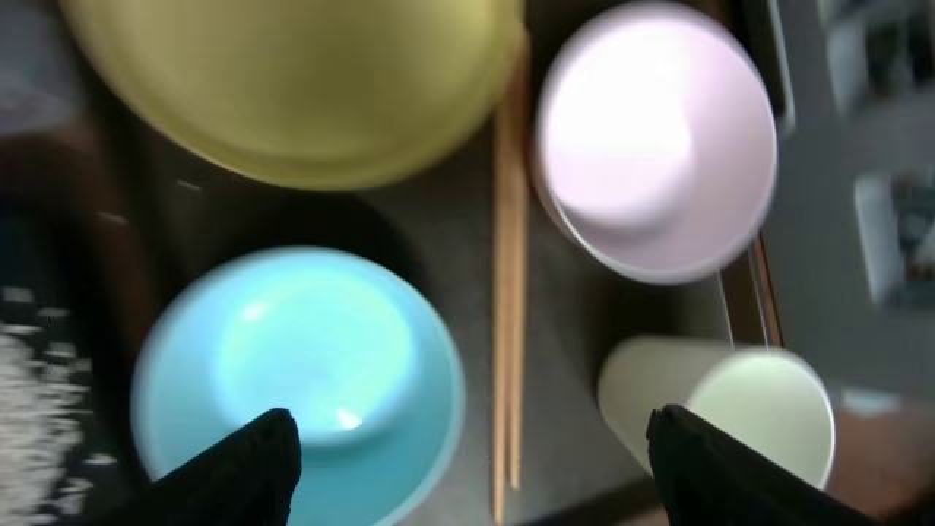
Q: Gust hitting the blue bowl at (300, 333) on its centre-facing side: would it move left or right in the photo?
A: left
Q: After a left-right mirror of this image, would the part of the blue bowl at (300, 333) sit in the left or right half?
A: right
Q: Would turning the camera left swing it toward or away from the yellow plate at (323, 94)?
A: toward
Q: Which way must the camera pan, left or right, for the yellow plate at (323, 94) to arrive at the middle of the frame?
A: left
